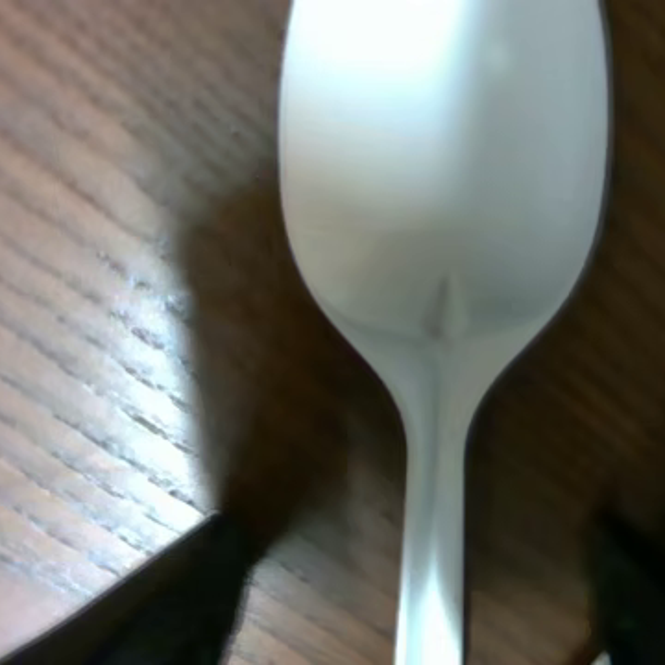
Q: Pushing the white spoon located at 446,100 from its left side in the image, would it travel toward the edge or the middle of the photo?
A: The edge
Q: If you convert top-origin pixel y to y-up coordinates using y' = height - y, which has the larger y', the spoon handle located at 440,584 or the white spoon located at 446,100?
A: The white spoon
